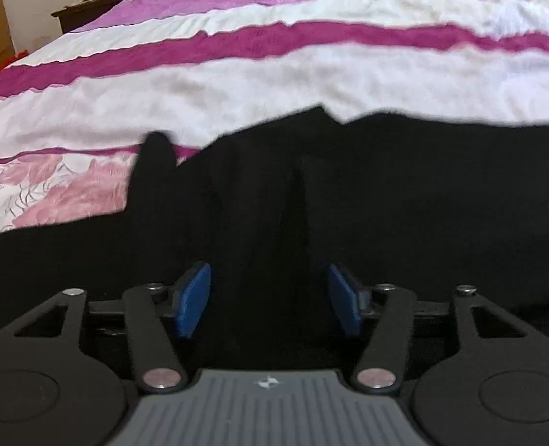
(1) What's the z-distance of the spot at [256, 127] from the camera?
[a] 26.2 cm
[b] 41.0 cm
[c] 64.3 cm
Solution: a
(2) If I'm looking through this camera, how far away is the spot at [300, 6]?
[a] 43.5 cm
[b] 31.0 cm
[c] 85.8 cm
[d] 61.1 cm
Solution: d
(3) which is nearer, the spot at [286, 220] or the spot at [541, 127]
[a] the spot at [286, 220]
[b] the spot at [541, 127]
Solution: a
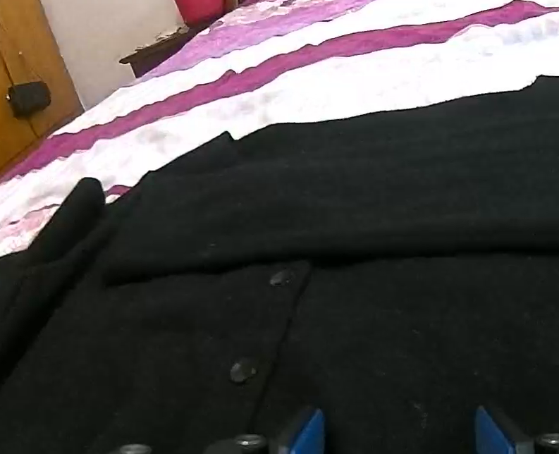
(4) What's the z-distance of the spot at [365, 76] from the camera?
[a] 23.9 cm
[b] 47.4 cm
Solution: b
(5) If I'm looking through this camera, how far away is the spot at [467, 362]?
[a] 6.8 cm
[b] 26.1 cm
[c] 16.7 cm
[d] 10.7 cm
Solution: c
(6) which is nearer, the spot at [20, 235] or the spot at [39, 361]
[a] the spot at [20, 235]
[b] the spot at [39, 361]
Solution: b
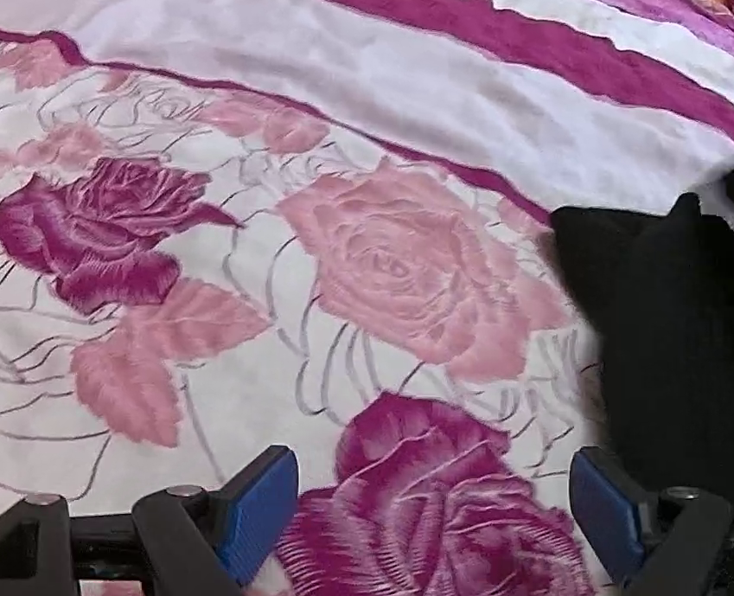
(7) What's the z-distance of the spot at [285, 316] from the camera?
[a] 5.8 cm
[b] 11.3 cm
[c] 42.1 cm
[d] 21.8 cm
Solution: d
(8) If I'm looking through this camera, how far away is the spot at [484, 506]?
[a] 18.3 cm
[b] 10.7 cm
Solution: a
(9) which is nearer, the spot at [647, 292] or the spot at [688, 65]
[a] the spot at [688, 65]
[b] the spot at [647, 292]
Solution: b
